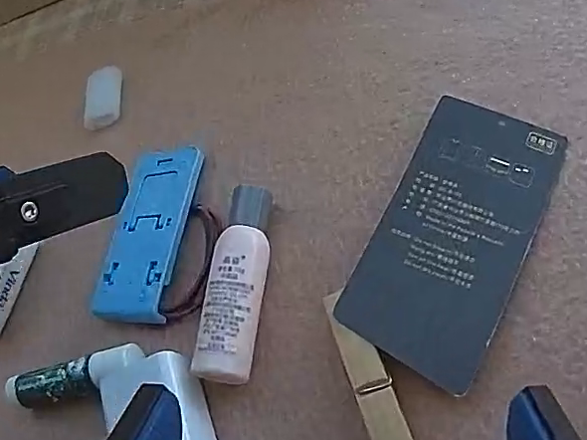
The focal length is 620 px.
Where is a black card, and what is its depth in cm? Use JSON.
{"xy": [429, 289], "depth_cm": 19.2}
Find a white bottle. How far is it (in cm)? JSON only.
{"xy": [230, 316], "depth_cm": 20.2}
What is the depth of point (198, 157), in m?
0.251
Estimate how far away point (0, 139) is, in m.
0.328
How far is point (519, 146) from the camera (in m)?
0.207
